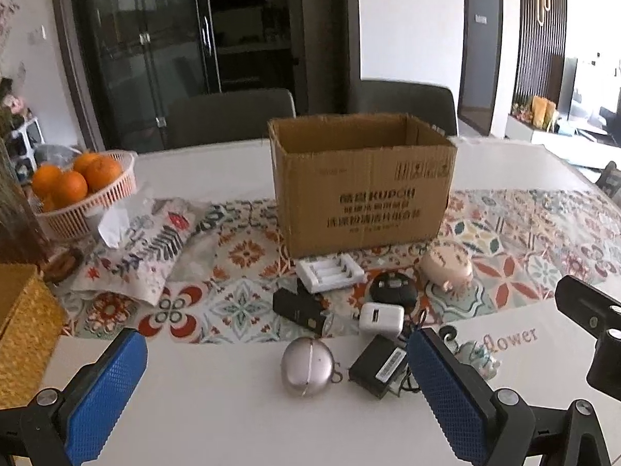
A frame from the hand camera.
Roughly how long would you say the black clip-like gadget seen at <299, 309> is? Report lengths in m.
Approximately 0.073m.
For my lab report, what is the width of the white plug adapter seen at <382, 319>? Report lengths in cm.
Approximately 3.1cm.
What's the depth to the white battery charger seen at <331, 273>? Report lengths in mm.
Approximately 390mm.
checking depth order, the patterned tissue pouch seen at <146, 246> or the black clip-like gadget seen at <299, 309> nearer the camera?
The black clip-like gadget.
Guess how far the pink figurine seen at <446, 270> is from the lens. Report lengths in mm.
Approximately 345mm.
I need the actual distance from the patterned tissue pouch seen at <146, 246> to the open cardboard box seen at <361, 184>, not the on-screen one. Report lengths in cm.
Approximately 28.1cm.
